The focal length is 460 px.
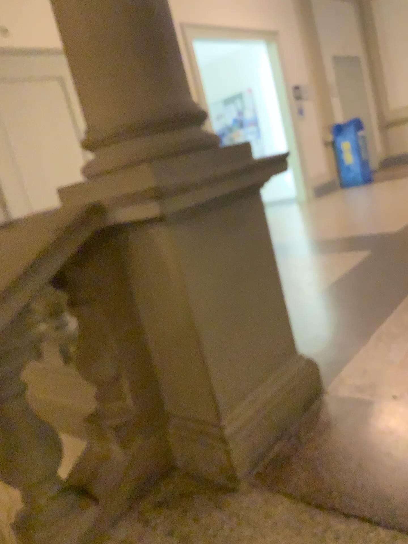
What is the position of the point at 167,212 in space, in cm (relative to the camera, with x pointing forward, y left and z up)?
(120, 9, 14)

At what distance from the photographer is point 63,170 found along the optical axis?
4234 mm

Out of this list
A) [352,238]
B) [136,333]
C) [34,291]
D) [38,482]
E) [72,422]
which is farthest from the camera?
[352,238]

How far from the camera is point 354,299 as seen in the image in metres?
2.60

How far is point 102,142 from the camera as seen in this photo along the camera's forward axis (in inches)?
54.1

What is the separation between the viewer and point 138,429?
4.80 feet

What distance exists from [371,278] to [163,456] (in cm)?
188

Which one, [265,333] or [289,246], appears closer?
[265,333]

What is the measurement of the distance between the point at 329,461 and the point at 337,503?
6.3 inches

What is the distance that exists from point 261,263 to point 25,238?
30.0 inches

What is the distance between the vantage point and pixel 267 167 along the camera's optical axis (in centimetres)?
146

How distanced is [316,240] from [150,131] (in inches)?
126

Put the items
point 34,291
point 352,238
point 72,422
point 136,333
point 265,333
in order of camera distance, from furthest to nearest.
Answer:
point 352,238 > point 72,422 > point 265,333 > point 136,333 > point 34,291

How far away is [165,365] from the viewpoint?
1476mm

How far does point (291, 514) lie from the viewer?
3.99ft

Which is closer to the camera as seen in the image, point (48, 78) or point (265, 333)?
point (265, 333)

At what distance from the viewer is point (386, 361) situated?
184 centimetres

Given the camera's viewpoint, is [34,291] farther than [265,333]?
No

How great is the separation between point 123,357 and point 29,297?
1.28 feet

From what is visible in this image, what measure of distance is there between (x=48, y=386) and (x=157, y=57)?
4.89 feet

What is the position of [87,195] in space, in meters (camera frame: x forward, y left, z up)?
(1.30, 0.32, 0.20)

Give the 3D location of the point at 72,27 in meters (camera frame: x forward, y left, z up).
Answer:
(1.33, 0.37, 0.68)

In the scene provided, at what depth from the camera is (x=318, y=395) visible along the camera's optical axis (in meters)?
1.75
